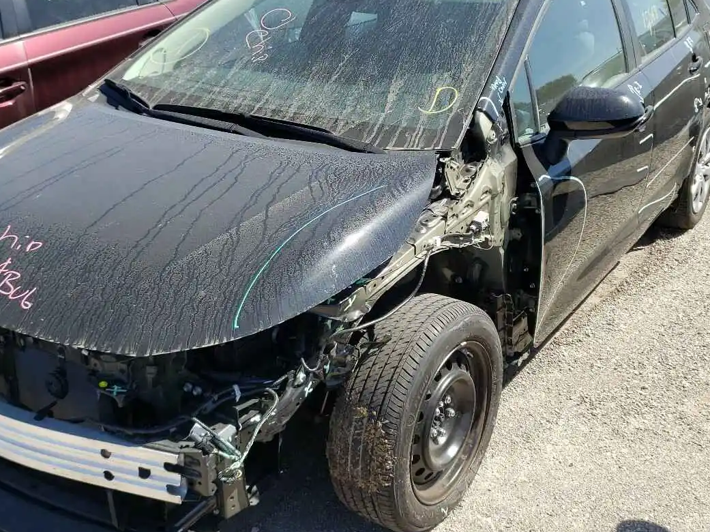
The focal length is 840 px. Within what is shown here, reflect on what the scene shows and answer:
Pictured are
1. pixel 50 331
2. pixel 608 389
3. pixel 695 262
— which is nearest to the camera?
pixel 50 331

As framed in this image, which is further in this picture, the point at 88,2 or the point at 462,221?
the point at 88,2

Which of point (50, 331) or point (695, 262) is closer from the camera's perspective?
point (50, 331)

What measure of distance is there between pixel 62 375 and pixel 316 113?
128 cm

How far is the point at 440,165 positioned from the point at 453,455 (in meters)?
1.02

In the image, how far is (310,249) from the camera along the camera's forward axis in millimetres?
2309

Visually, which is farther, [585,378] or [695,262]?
[695,262]

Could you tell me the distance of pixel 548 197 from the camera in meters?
3.06

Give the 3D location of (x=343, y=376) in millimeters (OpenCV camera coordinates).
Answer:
(-35, 331, 2512)

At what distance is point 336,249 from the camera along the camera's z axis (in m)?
2.33

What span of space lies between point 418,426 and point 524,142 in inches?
42.5

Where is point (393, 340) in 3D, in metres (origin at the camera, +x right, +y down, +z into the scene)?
(0.12, 0.23, 2.58)

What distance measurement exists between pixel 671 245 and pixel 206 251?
376 cm

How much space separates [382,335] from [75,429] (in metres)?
0.93

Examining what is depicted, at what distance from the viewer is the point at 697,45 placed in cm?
461

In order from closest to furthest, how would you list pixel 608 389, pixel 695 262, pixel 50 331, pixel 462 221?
pixel 50 331 → pixel 462 221 → pixel 608 389 → pixel 695 262

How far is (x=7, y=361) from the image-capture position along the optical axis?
2446 mm

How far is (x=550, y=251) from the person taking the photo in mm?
3176

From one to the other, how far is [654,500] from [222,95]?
86.2 inches

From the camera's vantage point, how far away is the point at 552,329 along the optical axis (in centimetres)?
356

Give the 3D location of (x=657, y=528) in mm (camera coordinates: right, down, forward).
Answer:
(1042, 907, 2946)

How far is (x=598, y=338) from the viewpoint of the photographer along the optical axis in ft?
13.8

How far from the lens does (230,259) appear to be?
228 cm
